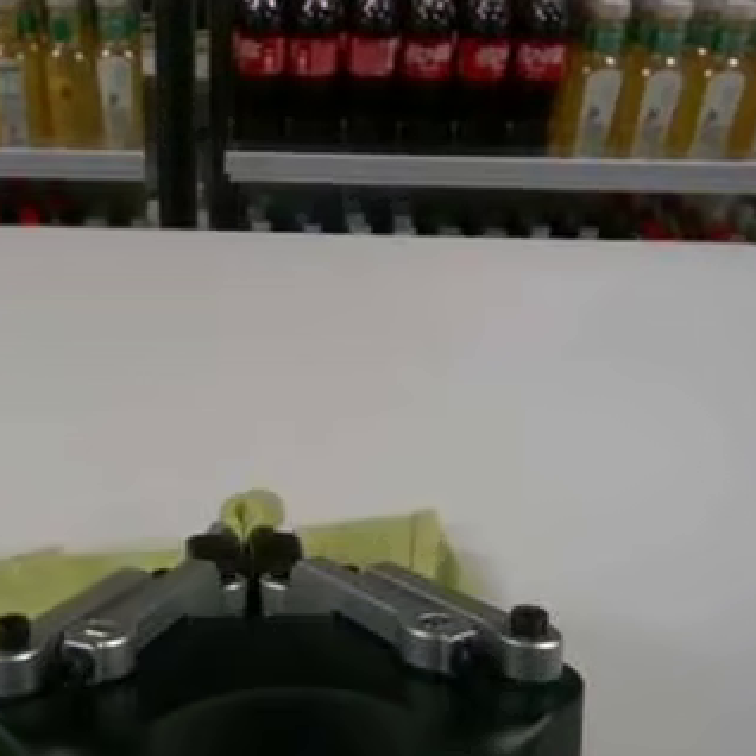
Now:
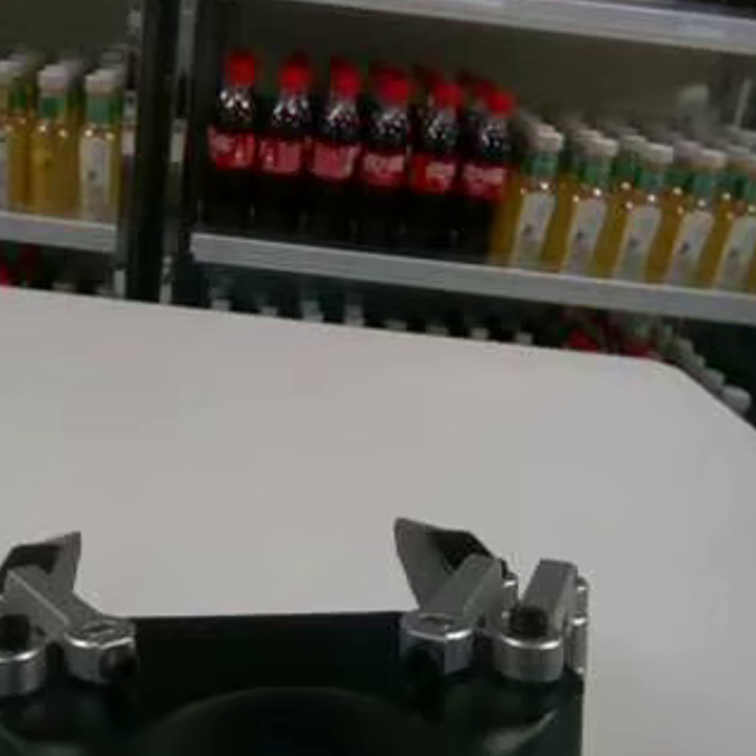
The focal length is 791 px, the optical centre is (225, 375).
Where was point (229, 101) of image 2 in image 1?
[254, 1]
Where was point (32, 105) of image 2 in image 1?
[42, 29]
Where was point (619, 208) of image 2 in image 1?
[697, 77]
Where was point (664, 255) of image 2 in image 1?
[749, 126]
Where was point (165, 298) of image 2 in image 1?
[202, 224]
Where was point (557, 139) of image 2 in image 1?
[623, 5]
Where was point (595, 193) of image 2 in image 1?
[668, 63]
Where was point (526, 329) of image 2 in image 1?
[592, 222]
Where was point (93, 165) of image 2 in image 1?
[114, 87]
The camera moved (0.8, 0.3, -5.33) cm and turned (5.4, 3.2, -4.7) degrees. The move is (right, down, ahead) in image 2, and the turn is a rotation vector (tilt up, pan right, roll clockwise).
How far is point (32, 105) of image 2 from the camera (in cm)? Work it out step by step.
In image 1: (42, 29)
Lens distortion: small
Without the rotation = (42, 29) rotated by (-5.4, -3.2, 4.7) degrees = (28, 96)
Disparity in y = 96 - 105 = -9 px, too small to triangulate
Depth: about 111.7 cm
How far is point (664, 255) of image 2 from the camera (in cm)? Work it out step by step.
In image 1: (749, 126)
Lens distortion: small
Without the rotation = (749, 126) rotated by (-5.4, -3.2, 4.7) degrees = (692, 252)
Disparity in x = 692 - 664 = 28 px
Pixels from centre = 692 - 225 = 467 px
Depth = (focal length * move right - pixels from centre * move ahead) / disparity = (791 * 0.8 - 467 * (-5.33)) / 28 = (632.8 - (-2489.11)) / 28 = 3121.91 / 28 = 111.5 cm
